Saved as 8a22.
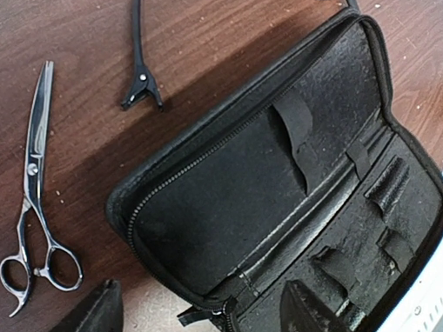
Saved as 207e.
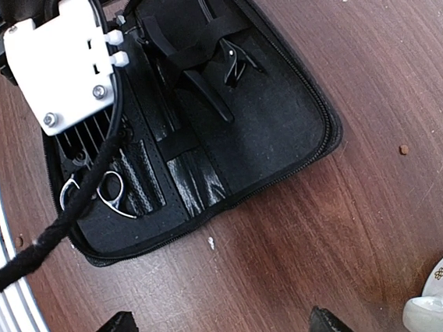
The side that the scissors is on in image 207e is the left.
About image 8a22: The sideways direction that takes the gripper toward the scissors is left.
